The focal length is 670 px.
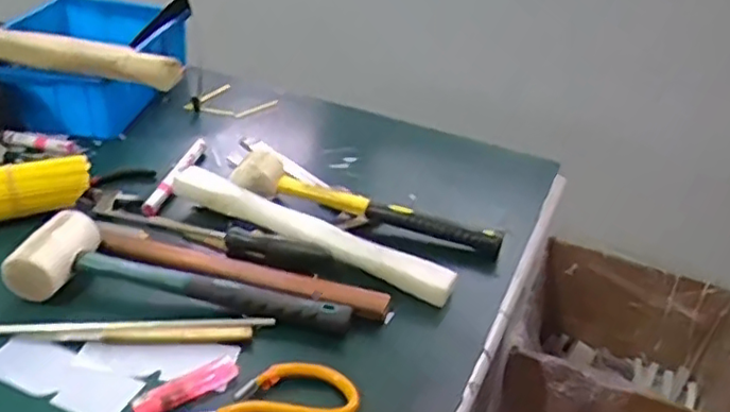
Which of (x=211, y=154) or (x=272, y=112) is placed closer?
(x=211, y=154)

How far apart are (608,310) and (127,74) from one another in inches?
40.12

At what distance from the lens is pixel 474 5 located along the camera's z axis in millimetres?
1286

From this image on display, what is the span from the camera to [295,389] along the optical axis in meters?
0.510

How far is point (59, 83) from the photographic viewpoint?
77.3cm

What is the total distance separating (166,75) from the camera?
28.95 inches

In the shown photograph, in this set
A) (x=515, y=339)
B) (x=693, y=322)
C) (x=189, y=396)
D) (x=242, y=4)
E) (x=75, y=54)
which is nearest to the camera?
(x=189, y=396)

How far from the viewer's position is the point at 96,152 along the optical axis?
808 millimetres

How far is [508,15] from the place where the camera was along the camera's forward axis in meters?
1.213

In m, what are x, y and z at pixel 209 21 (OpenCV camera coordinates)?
(-0.385, -0.456, 1.650)

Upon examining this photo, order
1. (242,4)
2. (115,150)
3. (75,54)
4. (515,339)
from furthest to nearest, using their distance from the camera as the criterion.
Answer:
(242,4), (515,339), (115,150), (75,54)

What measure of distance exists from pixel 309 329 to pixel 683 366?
1064mm

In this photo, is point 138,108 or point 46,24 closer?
point 138,108

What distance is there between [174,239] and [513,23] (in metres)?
0.845

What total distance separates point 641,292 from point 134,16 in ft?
3.347

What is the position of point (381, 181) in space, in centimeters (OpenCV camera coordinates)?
(2.2, -3.3, 88.7)

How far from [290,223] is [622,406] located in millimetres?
605

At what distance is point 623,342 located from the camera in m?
1.387

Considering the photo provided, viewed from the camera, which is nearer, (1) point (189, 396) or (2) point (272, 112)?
(1) point (189, 396)

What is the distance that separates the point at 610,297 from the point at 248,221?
2.940 feet

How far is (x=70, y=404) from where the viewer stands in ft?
1.561

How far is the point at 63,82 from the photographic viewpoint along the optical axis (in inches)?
30.37

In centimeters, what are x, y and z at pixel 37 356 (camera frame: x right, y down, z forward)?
(-25.1, 11.5, 51.0)
